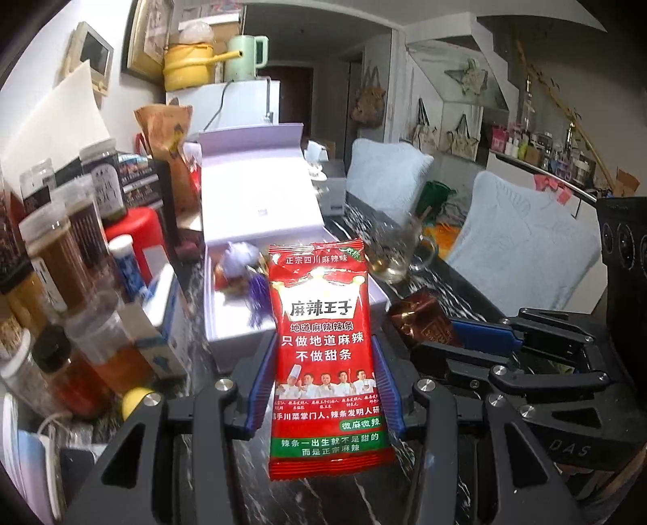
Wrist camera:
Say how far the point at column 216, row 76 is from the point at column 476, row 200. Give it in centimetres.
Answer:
Just about 122.8 centimetres.
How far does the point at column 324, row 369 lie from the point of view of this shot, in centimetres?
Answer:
About 10.7 centimetres.
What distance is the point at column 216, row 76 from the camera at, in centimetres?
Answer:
I'd say 83.1 centimetres.
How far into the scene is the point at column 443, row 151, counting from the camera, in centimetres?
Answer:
It's roughly 202.4 centimetres from the lens.
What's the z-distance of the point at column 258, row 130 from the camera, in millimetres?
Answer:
447 millimetres.
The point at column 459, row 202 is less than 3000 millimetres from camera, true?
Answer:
Yes
